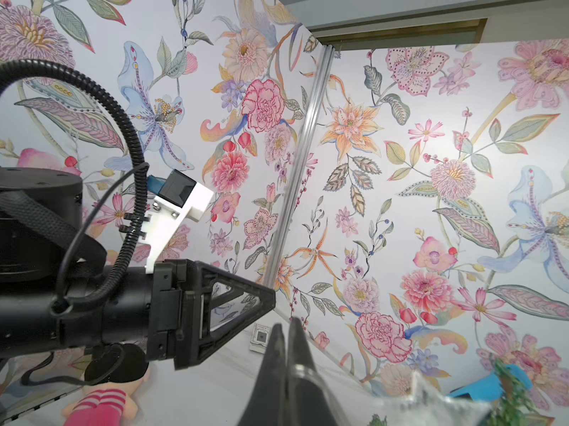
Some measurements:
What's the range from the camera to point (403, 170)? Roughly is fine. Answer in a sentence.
The depth of point (403, 170) is 691 mm.
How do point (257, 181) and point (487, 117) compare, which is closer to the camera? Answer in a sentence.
Measured from the camera, the closer of point (257, 181) and point (487, 117) is point (487, 117).
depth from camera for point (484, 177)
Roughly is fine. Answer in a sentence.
The range from the camera to point (484, 177) is 578 mm.
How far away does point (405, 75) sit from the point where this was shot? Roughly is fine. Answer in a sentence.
The estimated depth of point (405, 75) from the camera is 684 mm.
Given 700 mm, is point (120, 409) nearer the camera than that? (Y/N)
Y
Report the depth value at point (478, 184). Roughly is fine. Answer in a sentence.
Relative to the camera, point (478, 184) sits at a depth of 585 mm.
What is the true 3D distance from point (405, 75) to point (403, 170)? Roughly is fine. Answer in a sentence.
From point (405, 75) to point (403, 170) it is 257 mm.
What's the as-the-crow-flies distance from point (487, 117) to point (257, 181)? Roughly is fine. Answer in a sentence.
Point (257, 181) lies at a distance from point (487, 117) of about 637 mm.
